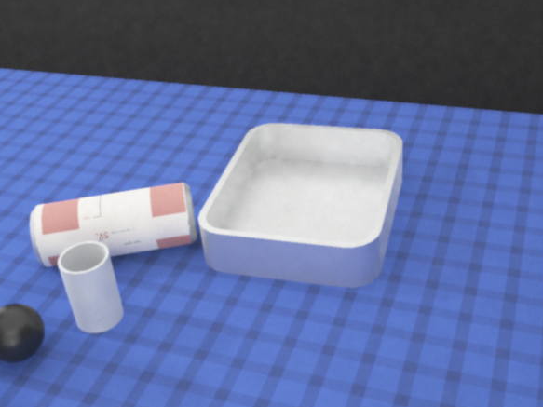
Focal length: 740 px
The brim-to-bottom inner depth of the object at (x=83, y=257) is 0.056 m.
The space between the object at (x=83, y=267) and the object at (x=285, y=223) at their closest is 0.079 m.
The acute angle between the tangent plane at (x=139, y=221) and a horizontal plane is 56 degrees.
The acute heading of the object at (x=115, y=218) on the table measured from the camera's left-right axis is 9 degrees.
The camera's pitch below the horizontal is 35 degrees.
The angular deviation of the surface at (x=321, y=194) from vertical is 90 degrees.
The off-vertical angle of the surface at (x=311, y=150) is 0 degrees.
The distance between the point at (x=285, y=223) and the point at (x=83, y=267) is 0.181 m.
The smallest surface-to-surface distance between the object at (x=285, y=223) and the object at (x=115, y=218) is 0.006 m.
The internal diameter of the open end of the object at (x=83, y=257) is 0.034 m.
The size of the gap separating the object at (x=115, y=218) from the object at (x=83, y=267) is 0.038 m.
